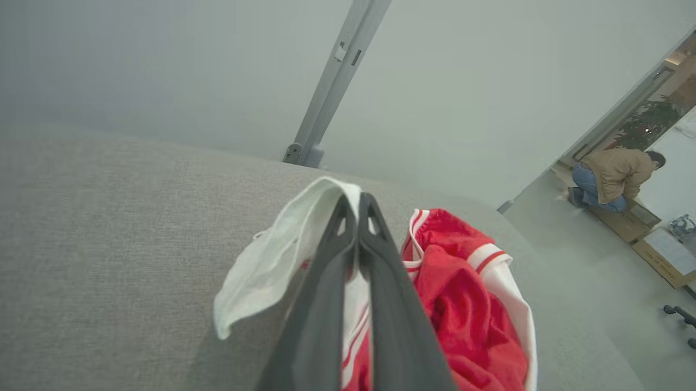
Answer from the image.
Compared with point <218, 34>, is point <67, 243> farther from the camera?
Nope.
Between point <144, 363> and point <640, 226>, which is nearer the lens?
point <144, 363>
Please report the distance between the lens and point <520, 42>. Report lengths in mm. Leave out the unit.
530
